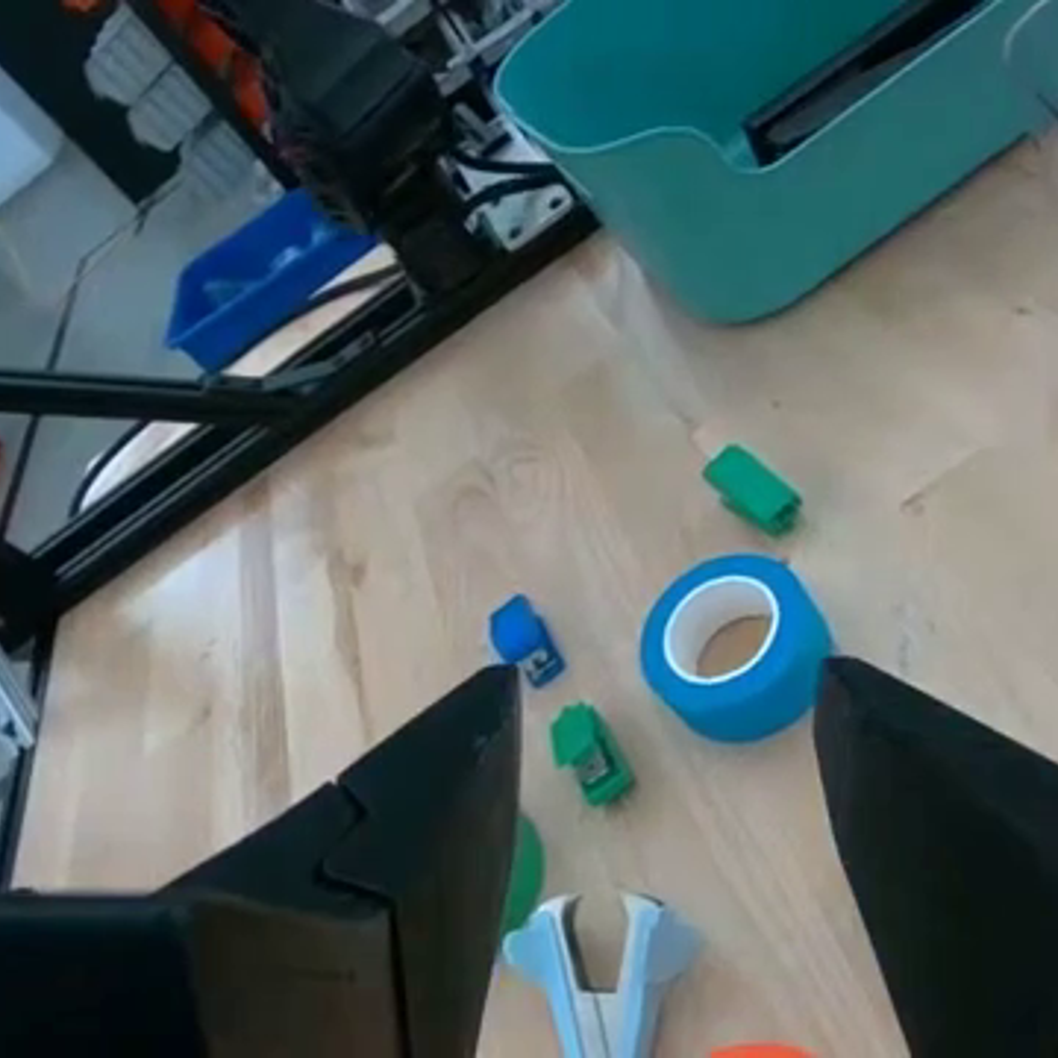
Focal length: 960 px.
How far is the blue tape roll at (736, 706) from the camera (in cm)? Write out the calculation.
Physical size ≈ 6.0 cm
Edges: (676, 710), (801, 585)
Apparent size = sqrt((801 - 676)^2 + (710 - 585)^2) = 177 px
Depth = focal length * physical size / apparent size = 960 * 6.0 / 177 = 32.5 cm
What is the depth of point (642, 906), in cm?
28.0
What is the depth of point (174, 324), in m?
2.299
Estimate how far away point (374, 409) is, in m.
0.594
